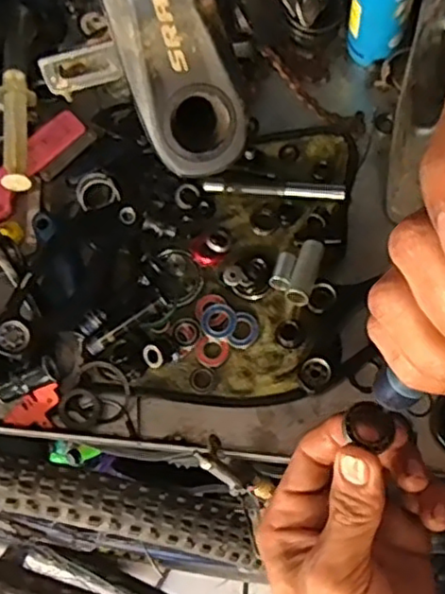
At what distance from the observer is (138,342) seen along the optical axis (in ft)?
1.80

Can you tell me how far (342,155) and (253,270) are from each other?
12.9 cm

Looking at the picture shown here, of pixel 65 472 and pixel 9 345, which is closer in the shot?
pixel 9 345

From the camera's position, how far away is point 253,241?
0.57 metres

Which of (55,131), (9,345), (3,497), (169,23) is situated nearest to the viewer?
(169,23)

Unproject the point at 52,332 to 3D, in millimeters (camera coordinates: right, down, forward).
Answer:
(-140, 30, 546)

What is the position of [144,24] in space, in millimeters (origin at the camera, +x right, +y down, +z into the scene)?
(-30, -106, 272)

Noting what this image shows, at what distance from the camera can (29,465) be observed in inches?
28.51

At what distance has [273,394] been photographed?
1.731 ft

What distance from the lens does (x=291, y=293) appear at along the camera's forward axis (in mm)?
531

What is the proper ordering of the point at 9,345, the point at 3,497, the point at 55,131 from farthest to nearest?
the point at 3,497
the point at 55,131
the point at 9,345

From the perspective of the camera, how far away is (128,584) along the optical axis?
1225mm

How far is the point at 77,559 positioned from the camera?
4.043ft

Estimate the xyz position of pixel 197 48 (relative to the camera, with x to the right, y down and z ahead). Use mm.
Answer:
(-10, -101, 283)

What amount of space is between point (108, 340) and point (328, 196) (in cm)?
22.3

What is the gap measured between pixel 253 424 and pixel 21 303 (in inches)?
8.21

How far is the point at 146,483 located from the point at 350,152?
0.42m

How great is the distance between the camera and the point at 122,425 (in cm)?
53.9

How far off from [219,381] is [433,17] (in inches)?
11.98

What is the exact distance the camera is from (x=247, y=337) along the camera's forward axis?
546 millimetres

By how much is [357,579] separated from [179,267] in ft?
1.14

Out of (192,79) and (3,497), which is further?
(3,497)

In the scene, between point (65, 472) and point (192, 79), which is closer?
point (192, 79)
